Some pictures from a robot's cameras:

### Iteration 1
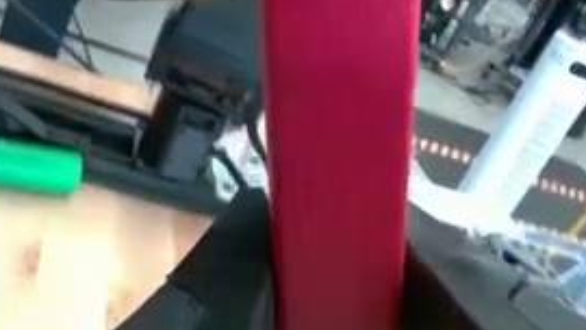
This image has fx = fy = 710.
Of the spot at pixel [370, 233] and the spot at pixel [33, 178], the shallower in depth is the spot at pixel [370, 233].
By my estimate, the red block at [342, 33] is 6.8 cm from the camera.

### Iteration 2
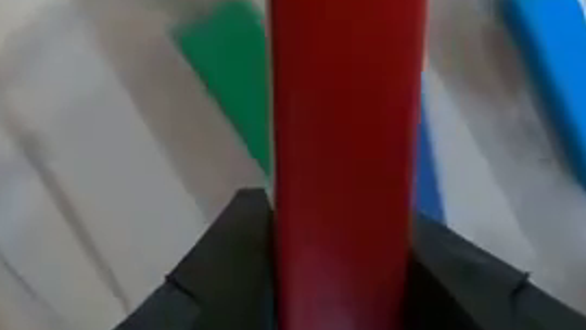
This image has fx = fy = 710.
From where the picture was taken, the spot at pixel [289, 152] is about 7.2 cm away.
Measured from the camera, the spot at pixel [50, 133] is 23.3 cm away.
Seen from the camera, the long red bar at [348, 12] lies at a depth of 6.5 cm.
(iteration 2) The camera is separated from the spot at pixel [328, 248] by 7.9 cm.
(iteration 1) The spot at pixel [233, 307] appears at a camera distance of 7.0 cm.
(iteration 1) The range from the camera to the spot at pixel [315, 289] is 8.4 cm.
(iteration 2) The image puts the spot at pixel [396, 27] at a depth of 6.6 cm.
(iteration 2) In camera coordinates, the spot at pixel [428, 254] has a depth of 8.3 cm.
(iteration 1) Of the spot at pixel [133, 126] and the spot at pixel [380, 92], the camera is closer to the spot at pixel [380, 92].
